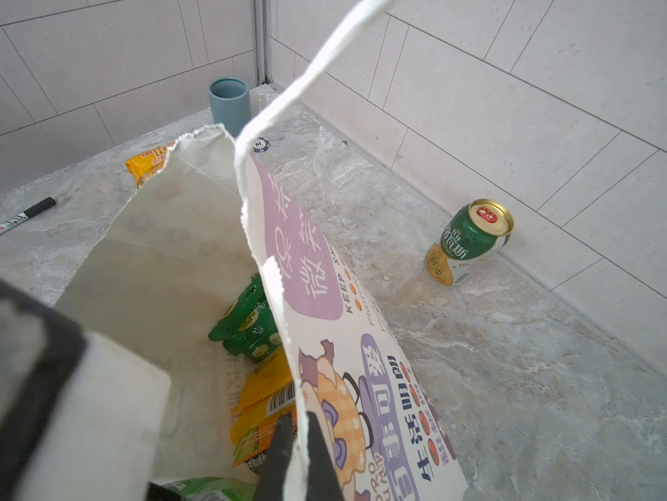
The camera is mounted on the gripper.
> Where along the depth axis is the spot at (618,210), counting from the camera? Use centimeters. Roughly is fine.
About 40 cm.
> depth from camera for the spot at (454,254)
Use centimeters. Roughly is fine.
About 40 cm.
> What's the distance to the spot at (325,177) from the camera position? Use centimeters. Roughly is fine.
About 54 cm.
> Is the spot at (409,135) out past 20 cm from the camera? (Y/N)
Y.
